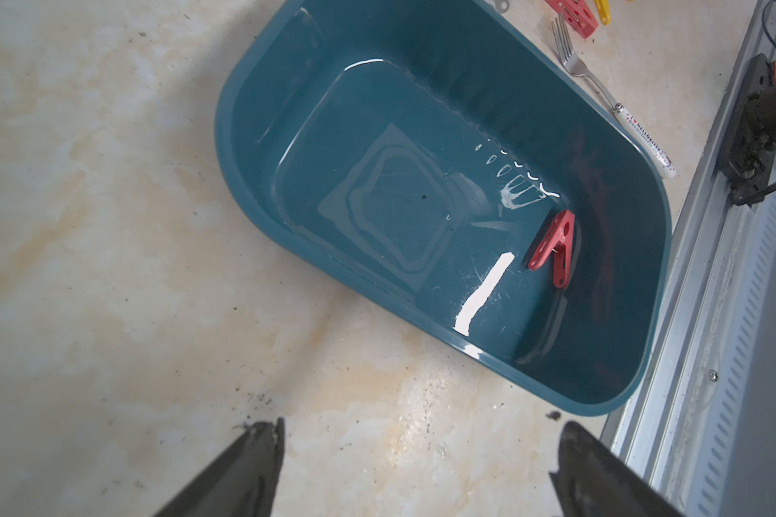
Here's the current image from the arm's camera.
hmm, the fork near [571, 61]... left of my hand or right? -> right
What's the vertical misalignment between the gripper heading and the fork near [571, 61], seen in the wrist cam? -> 9.8cm up
Estimate the distance between the camera and the fork near [571, 61]. -> around 28.4cm
